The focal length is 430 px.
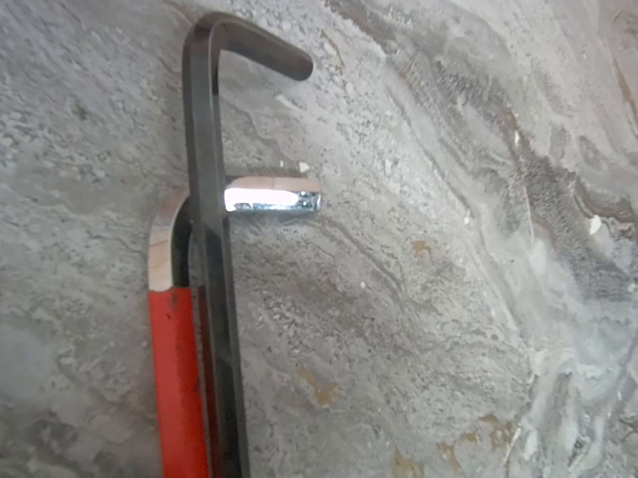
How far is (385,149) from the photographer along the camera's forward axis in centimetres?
16.2

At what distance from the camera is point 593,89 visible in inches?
9.20

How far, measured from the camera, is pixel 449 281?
0.161 metres

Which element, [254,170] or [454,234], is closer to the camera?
[254,170]

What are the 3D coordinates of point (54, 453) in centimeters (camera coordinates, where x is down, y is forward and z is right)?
(4.7, 10.3, -6.1)

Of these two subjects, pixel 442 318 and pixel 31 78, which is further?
pixel 442 318

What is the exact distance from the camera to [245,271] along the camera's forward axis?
0.427ft

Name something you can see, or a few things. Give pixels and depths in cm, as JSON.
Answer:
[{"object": "red-sleeved hex key", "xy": [180, 402], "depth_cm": 10.6}, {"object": "black hex key", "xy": [229, 368], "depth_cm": 11.1}, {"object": "marble worktop", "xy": [416, 303], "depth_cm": 15.3}]

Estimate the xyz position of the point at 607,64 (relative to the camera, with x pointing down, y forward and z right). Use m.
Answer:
(-0.097, 0.246, 0.173)

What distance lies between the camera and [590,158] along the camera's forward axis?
0.716ft

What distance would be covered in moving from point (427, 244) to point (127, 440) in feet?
0.369

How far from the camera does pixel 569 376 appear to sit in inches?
6.98

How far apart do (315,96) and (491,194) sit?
0.085 meters

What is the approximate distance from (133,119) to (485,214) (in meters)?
0.134

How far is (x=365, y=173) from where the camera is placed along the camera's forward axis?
156 millimetres

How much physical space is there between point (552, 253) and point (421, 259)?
77 mm

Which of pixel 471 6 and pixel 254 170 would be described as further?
pixel 471 6

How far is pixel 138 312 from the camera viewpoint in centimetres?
11.6
